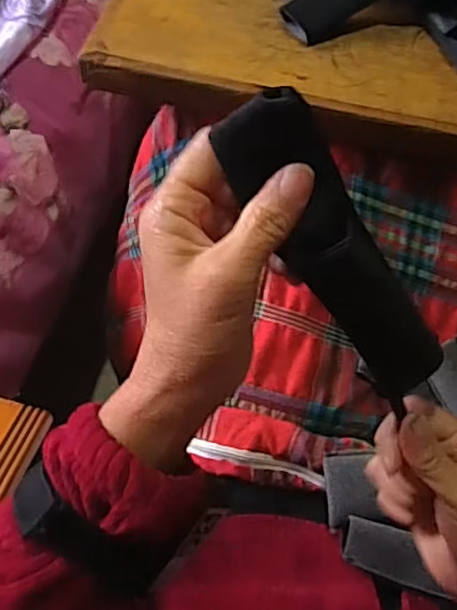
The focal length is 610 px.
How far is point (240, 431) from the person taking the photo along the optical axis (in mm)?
490

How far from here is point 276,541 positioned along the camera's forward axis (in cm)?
46.3

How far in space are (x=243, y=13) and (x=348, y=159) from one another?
0.18 meters

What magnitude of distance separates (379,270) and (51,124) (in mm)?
565

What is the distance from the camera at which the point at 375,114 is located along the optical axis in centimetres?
51.1

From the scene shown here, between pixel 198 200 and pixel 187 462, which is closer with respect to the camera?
pixel 198 200

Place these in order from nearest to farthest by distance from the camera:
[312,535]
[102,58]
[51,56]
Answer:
[312,535]
[102,58]
[51,56]

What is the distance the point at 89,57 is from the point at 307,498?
407mm

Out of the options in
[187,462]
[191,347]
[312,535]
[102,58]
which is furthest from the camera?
[102,58]

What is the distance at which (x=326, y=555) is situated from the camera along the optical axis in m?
0.45

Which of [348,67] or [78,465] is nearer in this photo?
[78,465]

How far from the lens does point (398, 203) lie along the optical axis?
21.82 inches

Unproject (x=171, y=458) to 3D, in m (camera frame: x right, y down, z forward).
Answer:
(-0.028, 0.075, 0.299)

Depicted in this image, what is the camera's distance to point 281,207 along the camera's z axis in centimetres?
25.8

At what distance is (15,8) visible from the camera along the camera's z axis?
29.38 inches

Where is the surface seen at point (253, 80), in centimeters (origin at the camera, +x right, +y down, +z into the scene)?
(2.1, -19.2, 51.7)

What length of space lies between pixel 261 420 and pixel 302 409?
0.03 m

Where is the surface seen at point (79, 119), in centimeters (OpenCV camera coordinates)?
(-19.5, -24.3, 79.5)

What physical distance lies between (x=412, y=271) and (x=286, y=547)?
266mm

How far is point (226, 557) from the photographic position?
451 millimetres

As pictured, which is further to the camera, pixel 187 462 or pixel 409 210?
pixel 409 210

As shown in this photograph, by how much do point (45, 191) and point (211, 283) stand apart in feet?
1.77

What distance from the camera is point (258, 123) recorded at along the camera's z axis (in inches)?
9.78
